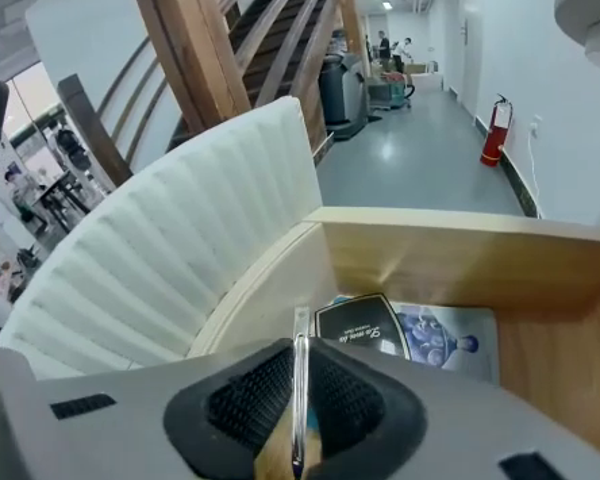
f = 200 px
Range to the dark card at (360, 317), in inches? I'd estimate 6.1in.
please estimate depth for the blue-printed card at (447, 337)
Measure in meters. Roughly 0.136m.
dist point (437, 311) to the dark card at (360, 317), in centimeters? The distance is about 7.0cm.
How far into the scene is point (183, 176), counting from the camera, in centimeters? It's about 7.8cm away.
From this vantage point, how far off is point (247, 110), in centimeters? Its depth is about 60.6cm.
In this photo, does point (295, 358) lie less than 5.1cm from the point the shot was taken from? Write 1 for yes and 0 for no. 0
